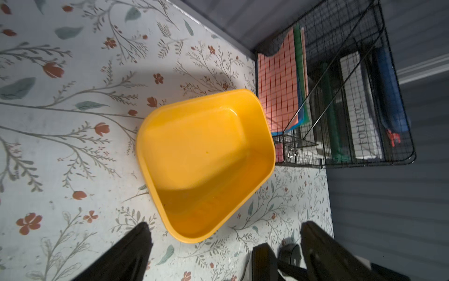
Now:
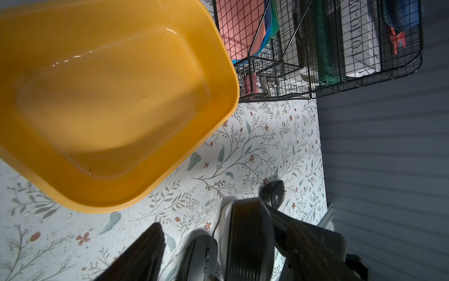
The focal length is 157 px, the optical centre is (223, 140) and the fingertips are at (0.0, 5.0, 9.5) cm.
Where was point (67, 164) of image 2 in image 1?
[155, 197]
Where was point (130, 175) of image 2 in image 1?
[190, 215]
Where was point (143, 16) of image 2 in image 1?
[218, 101]
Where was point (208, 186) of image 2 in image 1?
[238, 237]
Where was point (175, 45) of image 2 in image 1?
[231, 119]
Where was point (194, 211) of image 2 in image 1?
[225, 260]
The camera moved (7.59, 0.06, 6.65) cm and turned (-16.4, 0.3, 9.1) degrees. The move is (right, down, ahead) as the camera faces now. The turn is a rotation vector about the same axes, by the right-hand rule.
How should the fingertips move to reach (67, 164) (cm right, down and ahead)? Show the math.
In image 1: (155, 197)
Lens distortion: small
With the camera's turn undone = (155, 197) rotated by (16.4, -0.3, -9.1) degrees = (164, 159)
Parallax in x = 164 - 67 = 97 px
Pixels from centre = 164 - 223 = -59 px
Depth = (focal length · move right - pixels from centre · move ahead) / parallax = (157 · 7.59 - (-59) · 6.65) / 97 = (1191.63 - (-392.35)) / 97 = 1583.98 / 97 = 16.3 cm
Right of the camera = (x - centre x) · depth / focal length = (67 - 223) · 16.3 / 157 = -16.2 cm
Down from the camera = (y - centre y) · depth / focal length = (164 - 140) · 16.3 / 157 = 2.5 cm
Offset = (right, down, depth) - fingertips = (-16.2, 2.5, 16.3) - (0.0, 5.0, 9.5) = (-16.2, -2.5, 6.8) cm
Between the fingers? no
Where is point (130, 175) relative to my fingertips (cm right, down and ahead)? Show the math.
In image 1: (190, 215)
Lens distortion: small
With the camera's turn undone = (190, 215) rotated by (16.4, -0.3, -9.1) degrees = (200, 169)
Parallax in x = 200 - 130 = 70 px
Pixels from centre = 200 - 223 = -23 px
Depth = (focal length · move right - pixels from centre · move ahead) / parallax = (157 · 7.59 - (-23) · 6.65) / 70 = (1191.63 - (-152.95)) / 70 = 1344.58 / 70 = 19.2 cm
Right of the camera ≈ -11.4 cm
Down from the camera ≈ 4.0 cm
Offset = (right, down, depth) - fingertips = (-11.4, 4.0, 19.2) - (0.0, 5.0, 9.5) = (-11.4, -1.0, 9.7) cm
Between the fingers? no
